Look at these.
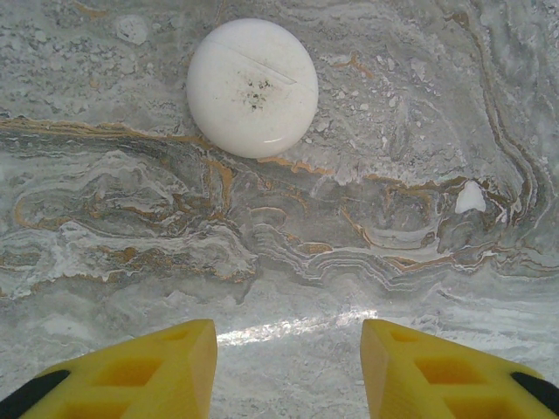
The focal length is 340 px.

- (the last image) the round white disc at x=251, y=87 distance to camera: 0.12 m
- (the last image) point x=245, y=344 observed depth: 0.16 m
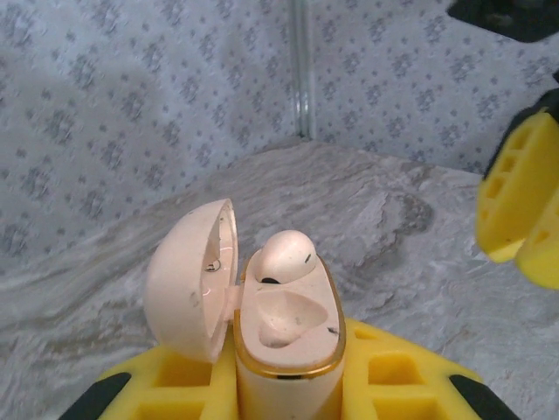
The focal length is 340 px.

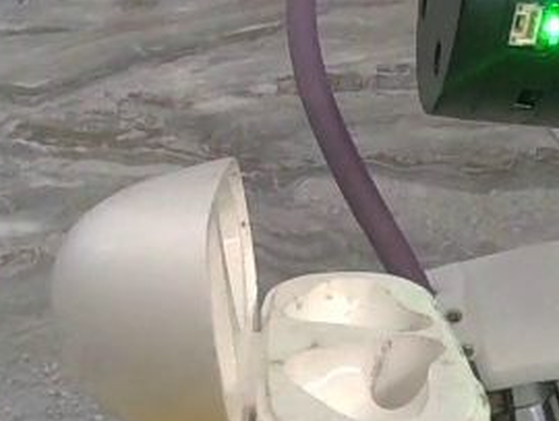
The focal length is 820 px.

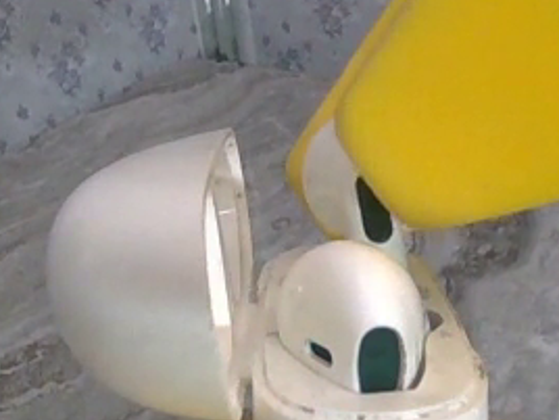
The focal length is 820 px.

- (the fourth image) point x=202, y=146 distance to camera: 0.08 m
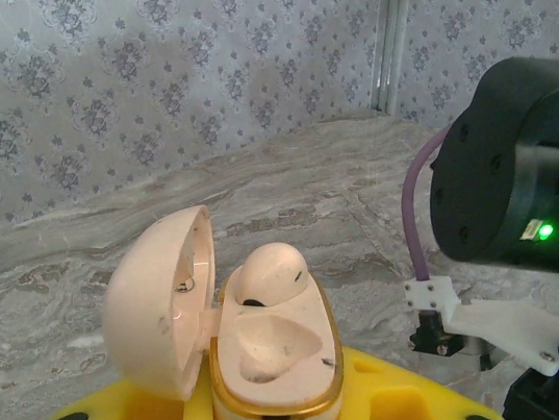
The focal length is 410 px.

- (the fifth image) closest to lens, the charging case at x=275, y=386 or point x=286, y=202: the charging case at x=275, y=386
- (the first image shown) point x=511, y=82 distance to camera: 0.18 m
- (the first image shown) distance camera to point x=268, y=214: 0.15 m
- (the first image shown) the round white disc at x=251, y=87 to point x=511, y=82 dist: 0.15 m
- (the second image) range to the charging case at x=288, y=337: 0.07 m
